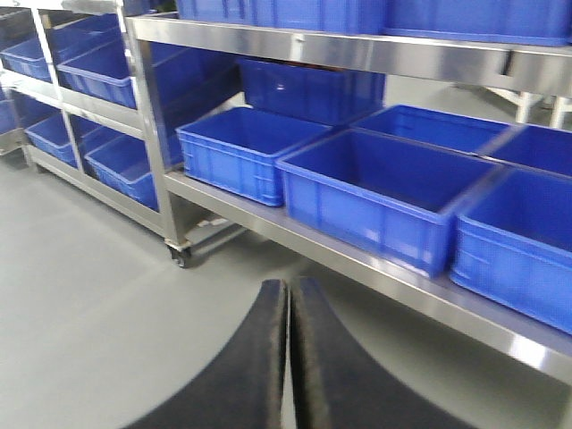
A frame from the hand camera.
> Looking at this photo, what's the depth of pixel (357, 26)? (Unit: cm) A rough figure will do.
Looks like 88 cm.
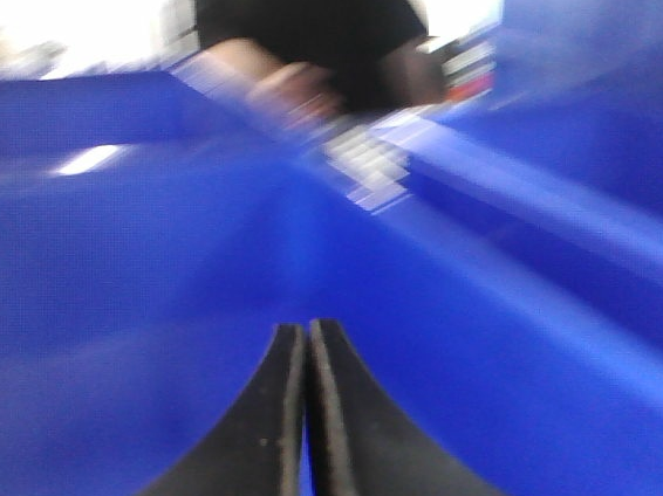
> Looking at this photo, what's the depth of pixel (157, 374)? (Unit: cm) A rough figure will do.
Looks like 48 cm.
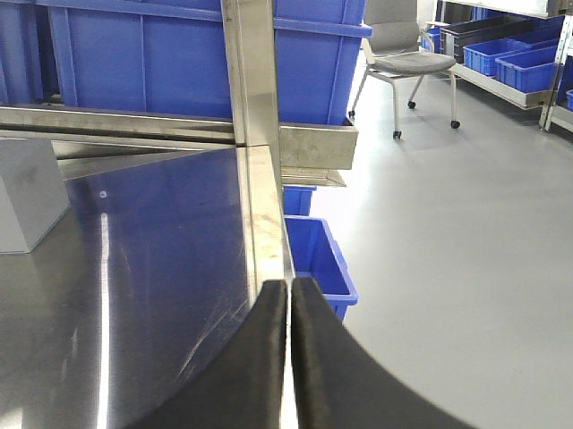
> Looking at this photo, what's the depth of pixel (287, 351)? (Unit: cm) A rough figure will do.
Looks like 11 cm.
